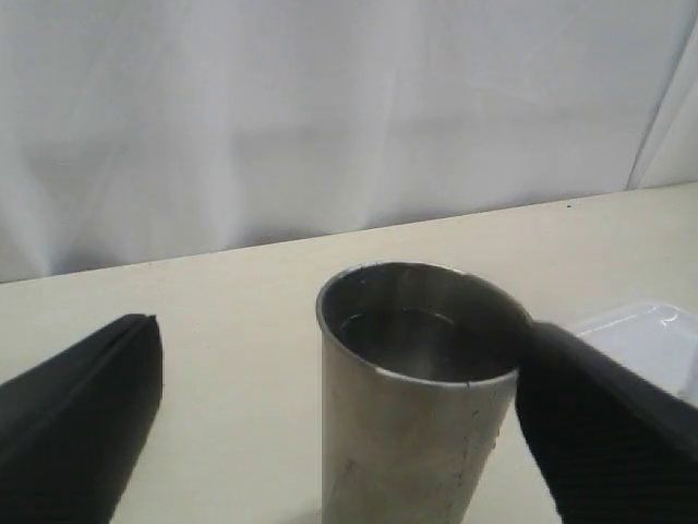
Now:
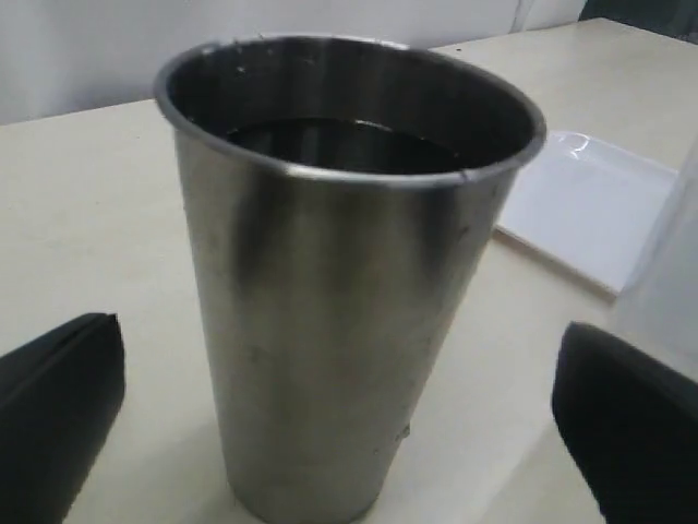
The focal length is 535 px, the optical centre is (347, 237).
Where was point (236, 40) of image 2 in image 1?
[361, 266]
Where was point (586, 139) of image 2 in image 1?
[676, 311]
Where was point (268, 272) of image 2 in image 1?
[362, 419]
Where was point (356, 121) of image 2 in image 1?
[430, 313]
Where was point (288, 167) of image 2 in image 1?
[376, 368]
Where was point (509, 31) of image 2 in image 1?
[624, 188]
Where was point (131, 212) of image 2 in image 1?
[277, 335]
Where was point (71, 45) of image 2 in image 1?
[252, 200]
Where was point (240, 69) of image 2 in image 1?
[363, 281]
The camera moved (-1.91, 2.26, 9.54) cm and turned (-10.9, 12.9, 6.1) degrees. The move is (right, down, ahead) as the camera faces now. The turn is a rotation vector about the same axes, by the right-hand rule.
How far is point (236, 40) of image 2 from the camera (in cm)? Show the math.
In image 1: (361, 266)
Lens distortion: small
Without the rotation = (361, 266) rotated by (10.9, -12.9, -6.1) degrees = (236, 168)
Parallax in y = 168 − 40 = 128 px
Pixels from centre = 168 − 237 = -69 px
Depth = (focal length × move down − pixels from centre × move ahead) / parallax = (535 × 2.26 − (-69) × 9.54) / 128 = (1209.1 − (-658.26)) / 128 = 1867.36 / 128 = 14.6 cm
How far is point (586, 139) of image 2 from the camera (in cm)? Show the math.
In image 1: (676, 311)
Lens distortion: small
Without the rotation = (676, 311) rotated by (10.9, -12.9, -6.1) degrees = (528, 181)
Parallax in x = 528 − 586 = -58 px
Pixels from centre = 528 − 347 = 181 px
Depth = (focal length × move right − pixels from centre × move ahead) / parallax = (535 × (-1.91) − 181 × 9.54) / (-58) = (-1021.85 − 1726.74) / (-58) = -2748.59 / (-58) = 47.4 cm
